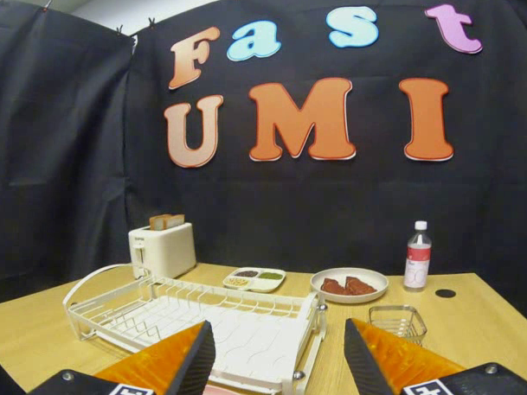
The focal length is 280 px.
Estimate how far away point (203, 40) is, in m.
0.936
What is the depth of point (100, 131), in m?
1.017
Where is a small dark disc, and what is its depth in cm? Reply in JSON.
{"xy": [445, 293], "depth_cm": 56.9}
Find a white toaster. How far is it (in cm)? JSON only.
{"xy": [163, 248], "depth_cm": 71.2}
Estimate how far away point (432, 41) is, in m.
0.658
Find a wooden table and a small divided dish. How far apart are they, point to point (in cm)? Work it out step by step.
Wooden table: pixel (493, 345), depth ≈ 31.3 cm
Small divided dish: pixel (254, 279), depth ≈ 74.7 cm
Difference in the image plane ≈ 42.5 cm
Depth difference = 74.7 - 31.3 = 43.4 cm
Straight-line distance = √(difference in the image plane² + depth difference²) = √(42.5² + 43.4²) = 60.7 cm
